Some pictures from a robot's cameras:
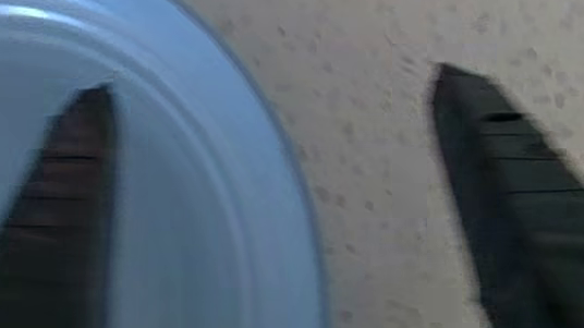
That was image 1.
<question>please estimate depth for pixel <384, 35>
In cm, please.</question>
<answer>19.1cm.</answer>
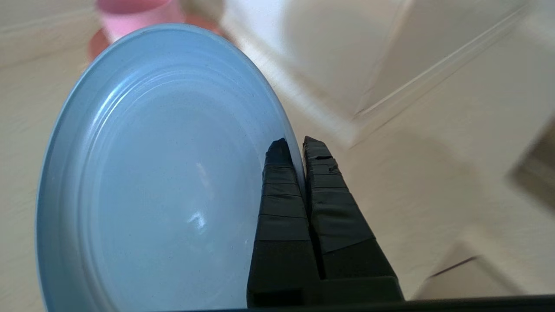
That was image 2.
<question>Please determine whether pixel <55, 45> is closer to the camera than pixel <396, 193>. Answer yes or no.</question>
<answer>No.</answer>
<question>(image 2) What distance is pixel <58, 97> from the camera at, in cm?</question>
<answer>Approximately 39.2cm.</answer>
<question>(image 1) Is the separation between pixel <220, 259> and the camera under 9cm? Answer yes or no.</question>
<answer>No.</answer>
